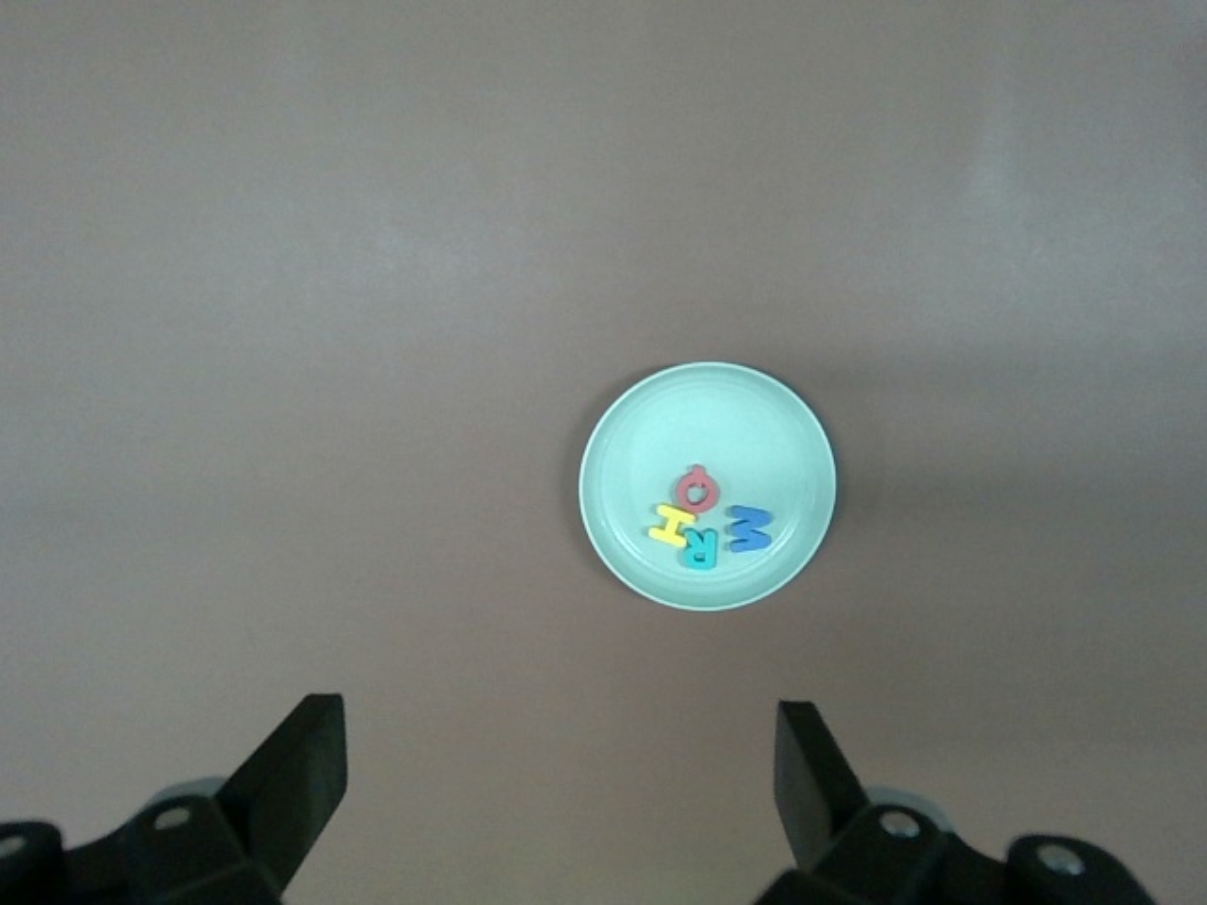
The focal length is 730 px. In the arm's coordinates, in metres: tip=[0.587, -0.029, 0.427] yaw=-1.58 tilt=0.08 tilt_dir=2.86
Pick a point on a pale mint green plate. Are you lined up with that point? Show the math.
Pale mint green plate: at (727, 419)
Spot straight below the gripper: (608, 451)
Offset right in the picture: about 0.095 m
Offset up in the picture: about 0.023 m
Picture right, in the arm's axes = (cos(yaw), sin(yaw)) = (cos(-1.58), sin(-1.58)) = (-0.009, -1.000)
Picture up, in the arm's axes = (-sin(yaw), cos(yaw)) = (1.000, -0.009)
Move = offset right * picture right + offset up * picture up = 0.095 * (-0.009, -1.000) + 0.023 * (1.000, -0.009) = (0.022, -0.095) m
New position = tip + move = (0.587, -0.029) + (0.022, -0.095) = (0.609, -0.124) m
Length of the move = sqrt(0.022^2 + (-0.095)^2) = 0.098 m
Lined up (within 0.02 m)? 0.098 >= 0.02, so no
